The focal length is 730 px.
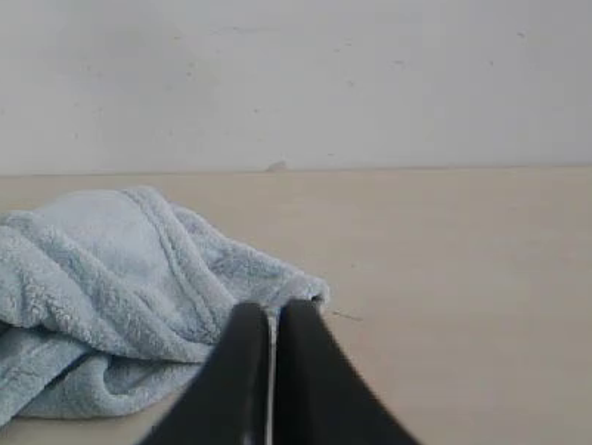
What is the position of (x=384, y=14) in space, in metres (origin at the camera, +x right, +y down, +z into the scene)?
(0.078, -0.184, 0.632)

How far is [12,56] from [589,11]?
0.563 meters

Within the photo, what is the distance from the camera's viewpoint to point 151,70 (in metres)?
0.721

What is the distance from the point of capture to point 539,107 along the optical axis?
64.2cm

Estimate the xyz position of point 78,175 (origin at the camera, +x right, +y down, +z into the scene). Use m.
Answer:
(-0.243, -0.053, 0.808)

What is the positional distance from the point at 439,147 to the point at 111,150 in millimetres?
349

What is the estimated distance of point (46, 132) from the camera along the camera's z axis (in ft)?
2.601

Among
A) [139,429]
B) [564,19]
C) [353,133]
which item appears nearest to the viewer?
[139,429]

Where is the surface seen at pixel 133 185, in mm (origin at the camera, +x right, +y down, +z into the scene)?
(-171, -39, 760)

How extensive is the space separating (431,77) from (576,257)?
0.211 metres

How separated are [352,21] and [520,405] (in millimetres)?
369

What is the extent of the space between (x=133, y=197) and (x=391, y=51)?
0.276m

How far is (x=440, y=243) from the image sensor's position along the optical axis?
572 mm

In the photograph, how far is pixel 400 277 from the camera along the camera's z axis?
0.537 m

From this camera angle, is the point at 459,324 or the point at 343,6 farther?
the point at 343,6

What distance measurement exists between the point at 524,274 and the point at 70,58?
0.494 meters

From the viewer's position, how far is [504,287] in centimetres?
51.0

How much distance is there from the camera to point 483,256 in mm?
546

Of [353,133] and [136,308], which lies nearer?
[136,308]

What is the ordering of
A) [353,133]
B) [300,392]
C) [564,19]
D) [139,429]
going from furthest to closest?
[353,133] > [564,19] > [139,429] > [300,392]

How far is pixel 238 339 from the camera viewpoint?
0.102 metres

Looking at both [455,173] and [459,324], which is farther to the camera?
[455,173]

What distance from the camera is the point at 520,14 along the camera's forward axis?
605 millimetres
